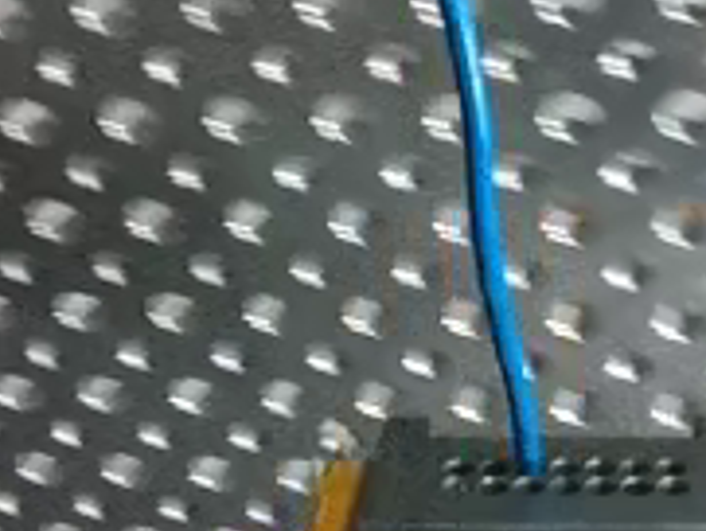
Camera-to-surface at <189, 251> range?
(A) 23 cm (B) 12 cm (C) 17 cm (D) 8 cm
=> A
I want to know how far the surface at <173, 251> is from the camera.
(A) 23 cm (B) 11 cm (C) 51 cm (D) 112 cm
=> A
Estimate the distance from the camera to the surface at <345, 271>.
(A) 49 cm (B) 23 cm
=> B
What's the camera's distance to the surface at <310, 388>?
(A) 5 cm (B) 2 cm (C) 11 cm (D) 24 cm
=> D
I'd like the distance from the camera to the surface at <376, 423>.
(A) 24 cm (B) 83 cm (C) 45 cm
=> A
